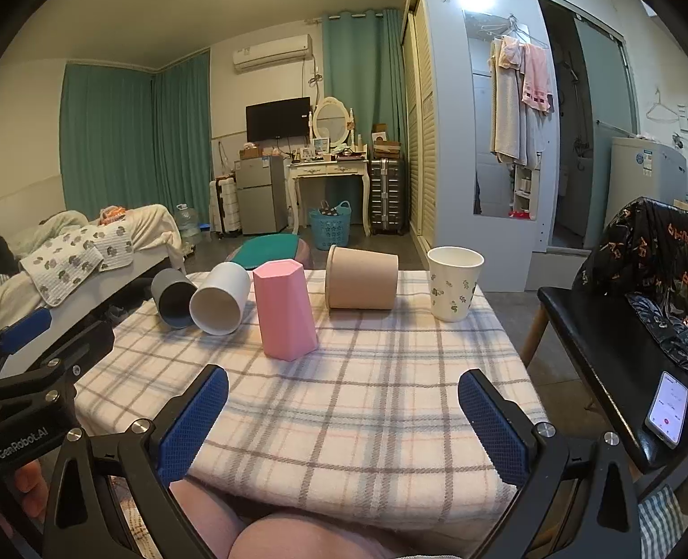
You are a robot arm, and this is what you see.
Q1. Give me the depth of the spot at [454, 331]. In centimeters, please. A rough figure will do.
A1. 32 centimeters

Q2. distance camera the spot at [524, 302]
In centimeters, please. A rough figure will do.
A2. 134 centimeters

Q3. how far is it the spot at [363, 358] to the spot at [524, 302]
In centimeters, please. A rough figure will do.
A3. 146 centimeters

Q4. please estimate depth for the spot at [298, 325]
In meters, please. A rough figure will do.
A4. 0.28 meters

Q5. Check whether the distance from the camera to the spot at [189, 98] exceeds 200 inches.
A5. no

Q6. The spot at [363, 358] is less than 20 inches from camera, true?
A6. yes

